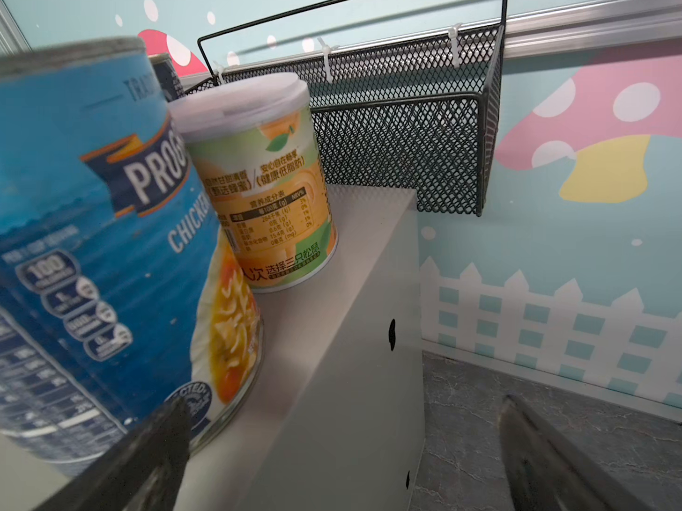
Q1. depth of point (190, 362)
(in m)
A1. Depth: 0.098 m.

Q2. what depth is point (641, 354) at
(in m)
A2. The depth is 0.411 m.

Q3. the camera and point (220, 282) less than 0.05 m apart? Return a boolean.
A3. false

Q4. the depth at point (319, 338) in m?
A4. The depth is 0.141 m.

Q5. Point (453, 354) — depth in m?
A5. The camera is 0.535 m from point (453, 354).

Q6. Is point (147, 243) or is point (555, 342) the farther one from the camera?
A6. Point (555, 342).

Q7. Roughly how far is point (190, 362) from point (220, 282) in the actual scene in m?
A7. My estimate is 0.024 m.

